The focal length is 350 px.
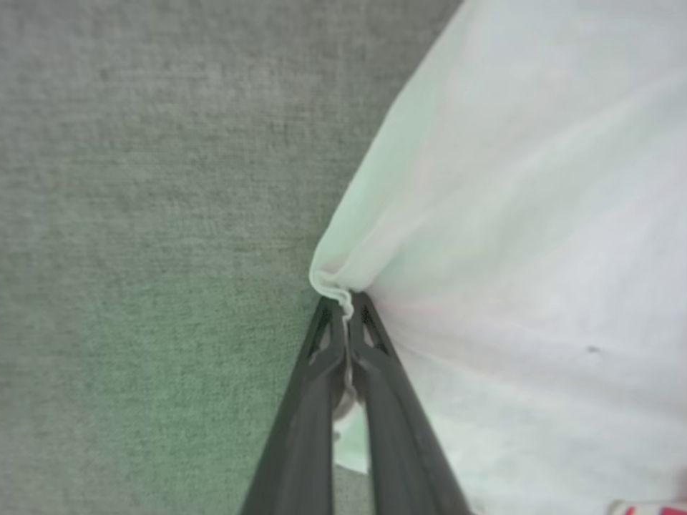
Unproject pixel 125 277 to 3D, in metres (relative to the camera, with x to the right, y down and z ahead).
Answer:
(-0.050, 0.005, 0.080)

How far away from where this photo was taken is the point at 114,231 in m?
0.08

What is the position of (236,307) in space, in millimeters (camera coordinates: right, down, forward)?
(-26, 12, 85)

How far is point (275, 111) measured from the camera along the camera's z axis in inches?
2.79

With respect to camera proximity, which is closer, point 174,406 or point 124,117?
point 124,117

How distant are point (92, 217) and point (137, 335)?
0.097 feet

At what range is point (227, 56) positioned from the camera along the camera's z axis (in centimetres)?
6.6

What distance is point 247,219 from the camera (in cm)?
7.9

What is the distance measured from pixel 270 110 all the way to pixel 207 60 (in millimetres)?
14

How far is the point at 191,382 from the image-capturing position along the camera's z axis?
0.294ft

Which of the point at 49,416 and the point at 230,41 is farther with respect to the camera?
the point at 49,416

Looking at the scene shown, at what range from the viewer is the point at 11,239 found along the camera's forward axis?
0.254 feet

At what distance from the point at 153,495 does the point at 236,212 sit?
0.09 meters

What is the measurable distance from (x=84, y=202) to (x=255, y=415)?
0.07 m

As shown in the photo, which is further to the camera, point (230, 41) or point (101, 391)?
point (101, 391)

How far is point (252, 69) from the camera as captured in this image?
0.07m

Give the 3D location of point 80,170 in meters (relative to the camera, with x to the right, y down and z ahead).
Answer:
(-0.055, -0.018, 0.073)

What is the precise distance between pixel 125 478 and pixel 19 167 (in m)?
0.09

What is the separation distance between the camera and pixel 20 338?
8.6 centimetres

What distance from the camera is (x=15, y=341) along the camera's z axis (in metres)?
0.09
